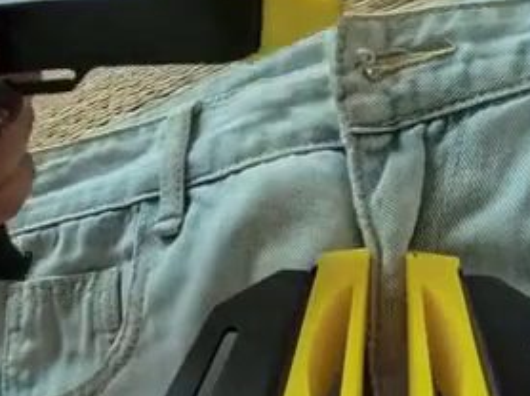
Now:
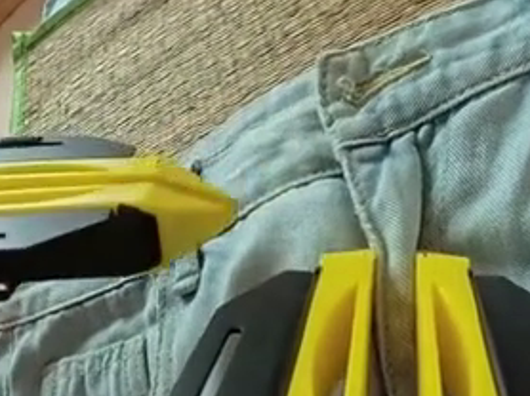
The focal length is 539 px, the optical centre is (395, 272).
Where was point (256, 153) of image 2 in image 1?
[260, 109]
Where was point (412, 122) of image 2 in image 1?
[425, 115]
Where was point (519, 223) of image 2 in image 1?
[519, 238]
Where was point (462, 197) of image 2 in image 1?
[467, 205]
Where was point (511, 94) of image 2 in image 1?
out of view
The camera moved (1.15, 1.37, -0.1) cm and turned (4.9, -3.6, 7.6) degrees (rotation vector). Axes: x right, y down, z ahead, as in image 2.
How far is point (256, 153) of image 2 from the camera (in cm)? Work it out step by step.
In image 1: (260, 109)
Lens distortion: too large to triangulate
Depth by eye ≈ 25.2 cm
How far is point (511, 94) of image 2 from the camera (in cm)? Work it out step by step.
In image 1: out of view, so can't triangulate
Depth by eye ≈ 21.6 cm
